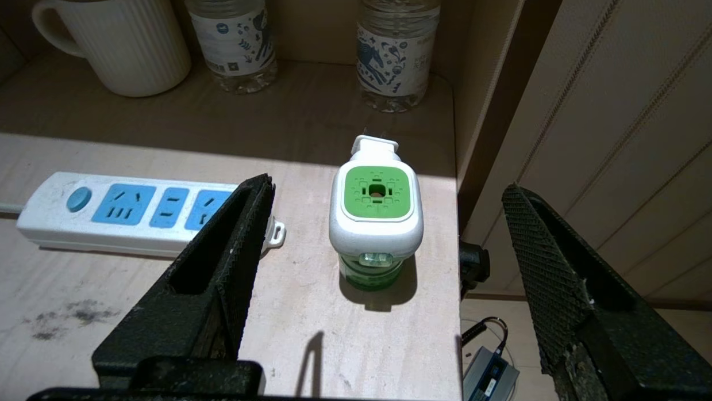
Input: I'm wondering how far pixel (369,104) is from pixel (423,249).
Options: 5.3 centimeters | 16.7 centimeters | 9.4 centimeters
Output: 16.7 centimeters
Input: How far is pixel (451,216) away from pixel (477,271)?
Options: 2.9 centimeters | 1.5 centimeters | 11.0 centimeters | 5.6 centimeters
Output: 5.6 centimeters
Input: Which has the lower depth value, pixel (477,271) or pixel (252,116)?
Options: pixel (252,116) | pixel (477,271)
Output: pixel (477,271)
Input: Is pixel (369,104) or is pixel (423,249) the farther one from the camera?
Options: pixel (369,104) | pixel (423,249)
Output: pixel (369,104)
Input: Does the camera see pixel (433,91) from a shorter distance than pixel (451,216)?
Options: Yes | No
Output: No
